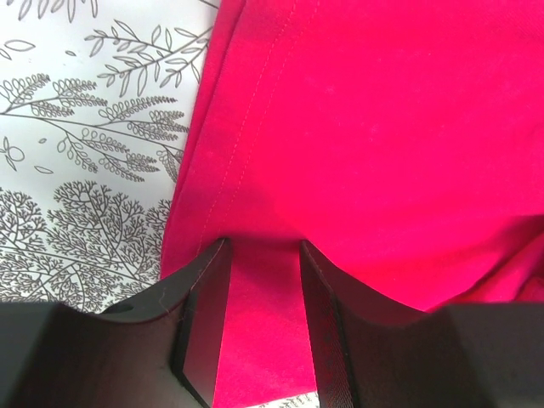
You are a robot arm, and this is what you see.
Q1. distance from camera to the spot at (35,123) in centimeters? A rough figure will do. Number only.
A1. 12

Q2. Report the depth difference of the spot at (247,326) with respect to the spot at (337,296). Answer in centimeters. A rough figure will do. Number only.
A2. 8

Q3. Compute the depth of the spot at (274,246) in camera coordinates. Answer in centimeters. A rough figure will do. Number only.
A3. 15

